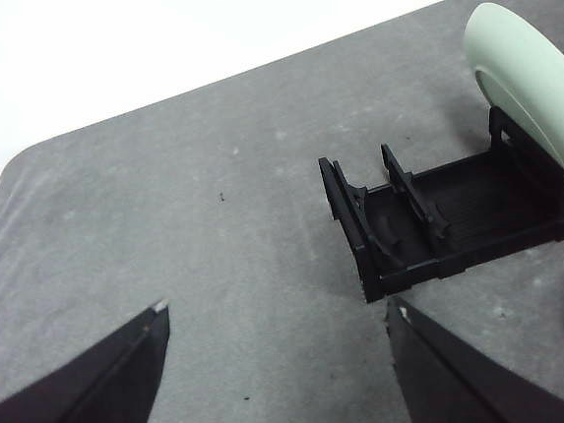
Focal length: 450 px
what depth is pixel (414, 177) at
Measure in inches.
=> 18.3 in
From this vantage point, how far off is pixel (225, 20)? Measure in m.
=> 0.682 m
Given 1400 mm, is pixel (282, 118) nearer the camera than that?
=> Yes
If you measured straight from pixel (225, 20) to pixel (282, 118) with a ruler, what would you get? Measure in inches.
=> 7.7 in
